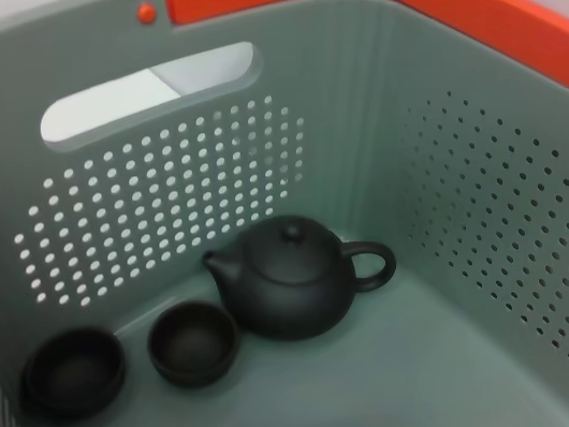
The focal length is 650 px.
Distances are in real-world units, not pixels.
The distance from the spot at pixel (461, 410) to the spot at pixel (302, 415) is 0.086m.
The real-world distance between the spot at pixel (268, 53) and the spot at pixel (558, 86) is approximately 0.135m.
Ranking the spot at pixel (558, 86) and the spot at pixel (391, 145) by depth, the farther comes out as the spot at pixel (391, 145).
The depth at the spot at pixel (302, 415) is 0.345m.
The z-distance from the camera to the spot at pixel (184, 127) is 0.331m.
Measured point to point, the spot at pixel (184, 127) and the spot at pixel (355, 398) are 0.171m apart.
